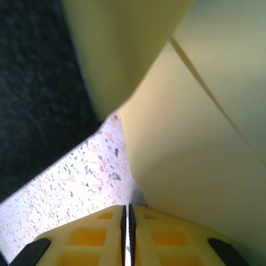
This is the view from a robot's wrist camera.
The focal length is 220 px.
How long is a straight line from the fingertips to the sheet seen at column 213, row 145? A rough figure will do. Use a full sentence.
From the end effector fingertips to the sheet seen at column 213, row 145 it is 5 centimeters.
